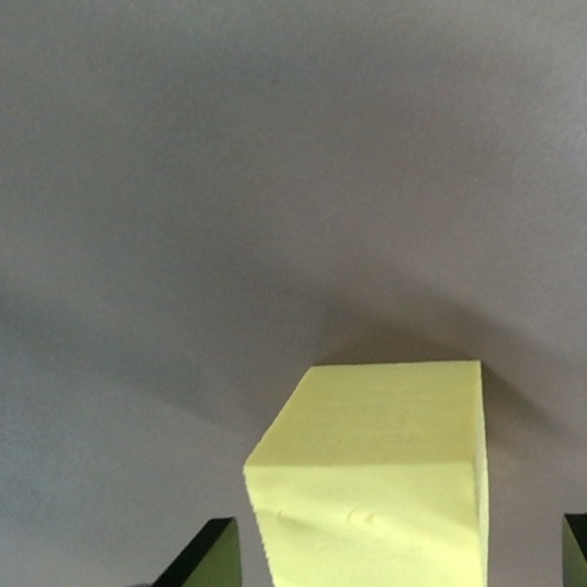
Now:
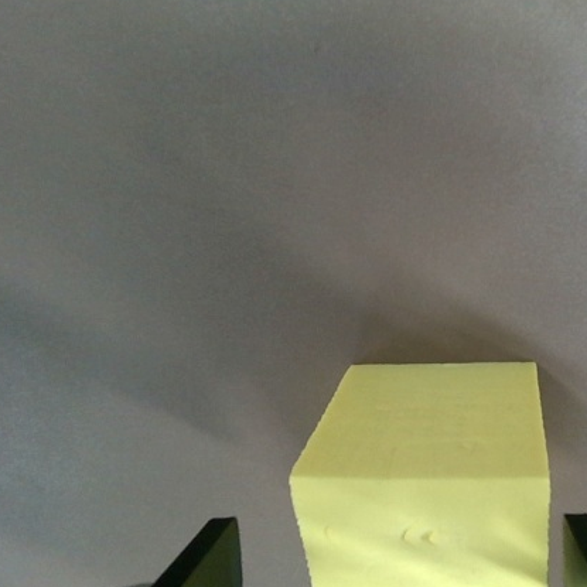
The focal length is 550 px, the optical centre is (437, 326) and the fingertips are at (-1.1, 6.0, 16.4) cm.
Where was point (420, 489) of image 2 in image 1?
[360, 475]
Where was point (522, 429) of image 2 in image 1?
[457, 421]
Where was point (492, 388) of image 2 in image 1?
[438, 383]
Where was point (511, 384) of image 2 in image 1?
[454, 381]
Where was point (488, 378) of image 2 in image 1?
[436, 374]
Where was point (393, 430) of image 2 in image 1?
[342, 424]
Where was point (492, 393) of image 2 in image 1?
[437, 388]
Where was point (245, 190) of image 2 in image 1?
[228, 196]
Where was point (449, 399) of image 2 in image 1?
[395, 395]
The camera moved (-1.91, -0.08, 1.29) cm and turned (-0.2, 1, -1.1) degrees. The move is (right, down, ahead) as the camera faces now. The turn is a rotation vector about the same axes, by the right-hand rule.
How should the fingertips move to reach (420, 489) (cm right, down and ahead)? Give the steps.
In image 1: (360, 475)
Lens distortion: small
With the camera's turn undone = (360, 475) rotated by (0.2, -1, 1.1) degrees = (347, 472)
Parallax in x = 347 − 420 = -73 px
Pixels from centre = 347 − 437 = -90 px
Depth = (focal length × move right − pixels from centre × move ahead) ÷ parallax = (550 × (-1.91) − (-90) × 1.29) ÷ (-73) = (-1050.5 − (-116.1)) ÷ (-73) = -934.4 ÷ (-73) = 12.8 cm
Right of the camera = (x − centre x) × depth ÷ focal length = (420 − 437) × 12.8 ÷ 550 = -0.4 cm
Down from the camera = (y − centre y) × depth ÷ focal length = (489 − 326) × 12.8 ÷ 550 = 3.8 cm
Offset = (right, down, depth) − fingertips = (-0.4, 3.8, 12.8) − (-1.1, 6.0, 16.4) = (0.7, -2.2, -3.6) cm
Would closing now pinch that exact spot? no
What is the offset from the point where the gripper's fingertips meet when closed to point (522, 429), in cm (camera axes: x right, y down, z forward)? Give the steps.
In image 1: (457, 421)
Lens distortion: small
With the camera's turn undone = (457, 421) rotated by (0.2, -1, 1.1) degrees = (446, 419)
Parallax in x = 446 − 522 = -76 px
Pixels from centre = 446 − 437 = 9 px
Depth = (focal length × move right − pixels from centre × move ahead) ÷ parallax = (550 × (-1.91) − 9 × 1.29) ÷ (-76) = (-1050.5 − 11.61) ÷ (-76) = -1062.11 ÷ (-76) = 14.0 cm
Right of the camera = (x − centre x) × depth ÷ focal length = (522 − 437) × 14.0 ÷ 550 = 2.2 cm
Down from the camera = (y − centre y) × depth ÷ focal length = (429 − 326) × 14.0 ÷ 550 = 2.6 cm
Offset = (right, down, depth) − fingertips = (2.2, 2.6, 14.0) − (-1.1, 6.0, 16.4) = (3.3, -3.4, -2.4) cm
Would closing now pinch that exact spot? no
